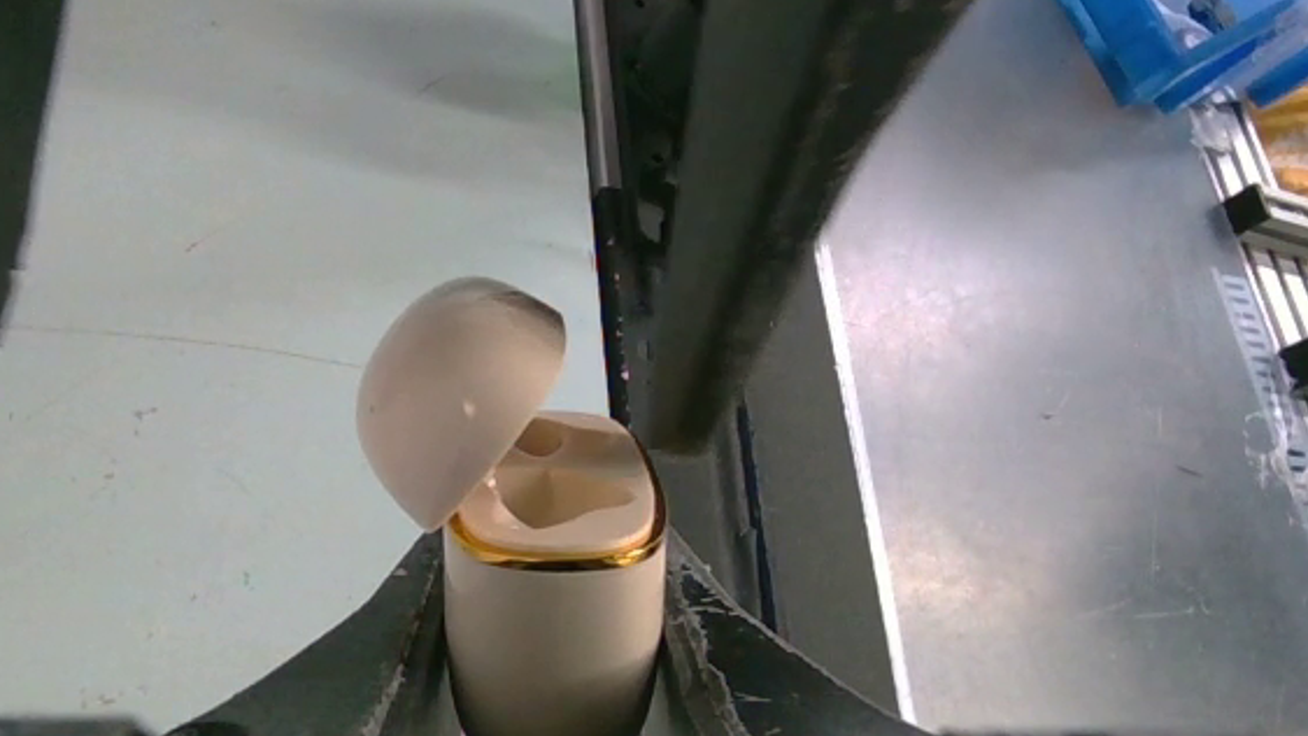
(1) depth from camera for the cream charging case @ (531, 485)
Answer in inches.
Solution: 3.9 in
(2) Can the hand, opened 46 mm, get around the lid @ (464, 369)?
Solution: yes
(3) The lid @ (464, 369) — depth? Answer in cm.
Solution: 9.2 cm
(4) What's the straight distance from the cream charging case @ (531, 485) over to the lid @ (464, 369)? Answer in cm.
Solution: 1.5 cm
